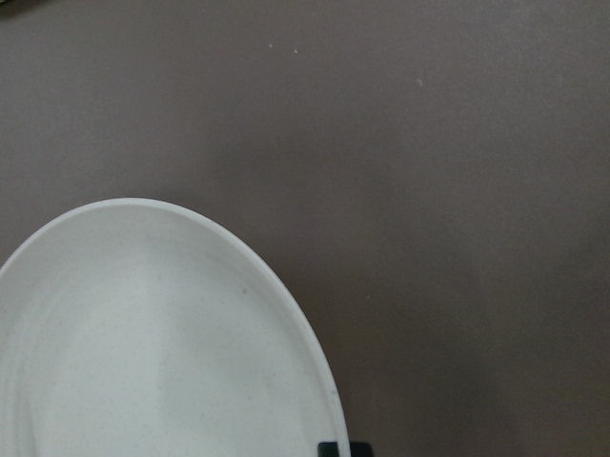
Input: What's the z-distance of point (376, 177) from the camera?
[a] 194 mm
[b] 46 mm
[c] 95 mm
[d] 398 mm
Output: a
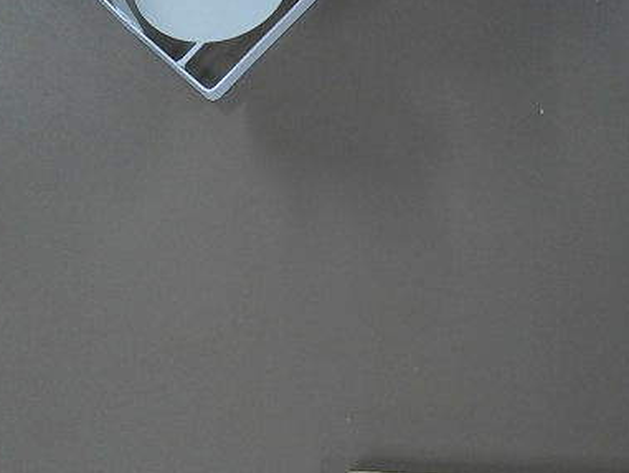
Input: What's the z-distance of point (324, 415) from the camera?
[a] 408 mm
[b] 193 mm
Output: a
